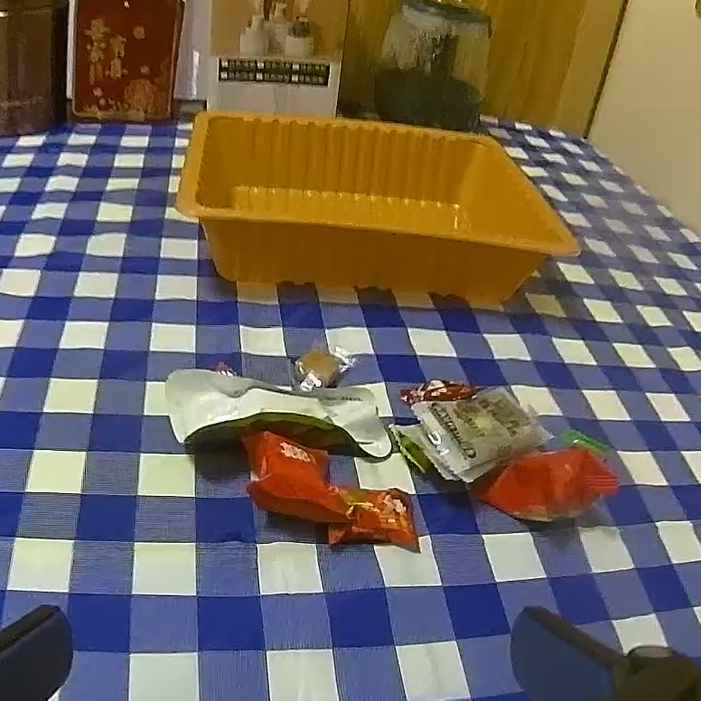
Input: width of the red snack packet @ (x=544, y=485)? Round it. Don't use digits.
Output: Three centimetres
